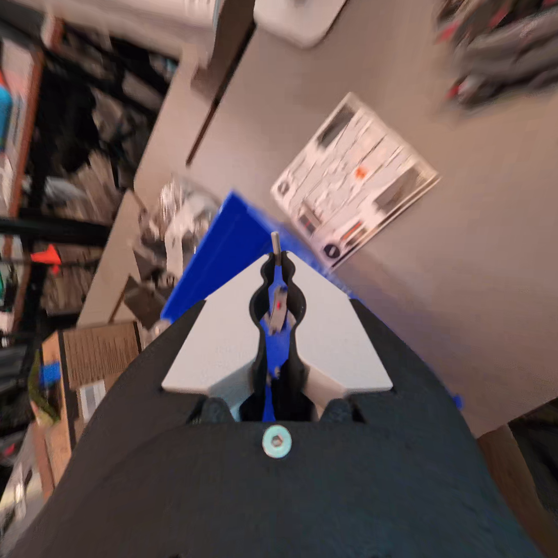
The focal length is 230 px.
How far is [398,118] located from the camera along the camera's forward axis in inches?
10.31

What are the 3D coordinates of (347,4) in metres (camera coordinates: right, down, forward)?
(0.086, -0.344, 0.293)

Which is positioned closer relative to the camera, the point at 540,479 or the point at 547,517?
the point at 547,517

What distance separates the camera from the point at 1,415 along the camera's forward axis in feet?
9.294

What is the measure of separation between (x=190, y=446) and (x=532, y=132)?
32.8 centimetres

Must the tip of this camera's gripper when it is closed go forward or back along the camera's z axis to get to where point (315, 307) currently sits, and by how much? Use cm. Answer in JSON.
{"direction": "back", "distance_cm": 6.1}

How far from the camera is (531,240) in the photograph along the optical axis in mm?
204

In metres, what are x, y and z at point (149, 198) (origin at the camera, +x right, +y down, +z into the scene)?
(-0.305, -0.189, 0.552)

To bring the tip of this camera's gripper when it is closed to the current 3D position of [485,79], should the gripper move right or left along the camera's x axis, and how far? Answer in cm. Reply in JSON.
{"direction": "right", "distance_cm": 18.2}

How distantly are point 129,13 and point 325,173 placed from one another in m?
0.226

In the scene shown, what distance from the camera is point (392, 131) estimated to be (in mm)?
265

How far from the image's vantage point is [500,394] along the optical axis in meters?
0.215

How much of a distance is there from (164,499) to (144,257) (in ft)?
1.679

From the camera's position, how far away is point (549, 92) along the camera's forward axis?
0.198m

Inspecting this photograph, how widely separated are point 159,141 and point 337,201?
0.464 m

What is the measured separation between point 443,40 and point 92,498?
39.7 centimetres

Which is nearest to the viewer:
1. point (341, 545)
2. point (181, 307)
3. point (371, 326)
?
point (341, 545)

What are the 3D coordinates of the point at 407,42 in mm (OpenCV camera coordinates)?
(141, -259, 256)

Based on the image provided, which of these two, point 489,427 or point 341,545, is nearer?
point 341,545

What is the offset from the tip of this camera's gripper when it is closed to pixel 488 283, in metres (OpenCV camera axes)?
(0.197, 0.020, 0.068)

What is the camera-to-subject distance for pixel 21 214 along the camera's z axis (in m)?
1.486

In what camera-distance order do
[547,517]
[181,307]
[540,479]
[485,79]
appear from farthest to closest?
[540,479], [547,517], [181,307], [485,79]

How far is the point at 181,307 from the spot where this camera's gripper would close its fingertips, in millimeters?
253

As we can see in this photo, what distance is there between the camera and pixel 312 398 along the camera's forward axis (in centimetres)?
7.2

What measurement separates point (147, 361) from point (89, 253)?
2684 millimetres

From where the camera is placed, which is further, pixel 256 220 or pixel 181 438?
pixel 256 220

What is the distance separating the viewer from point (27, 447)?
43.29 inches
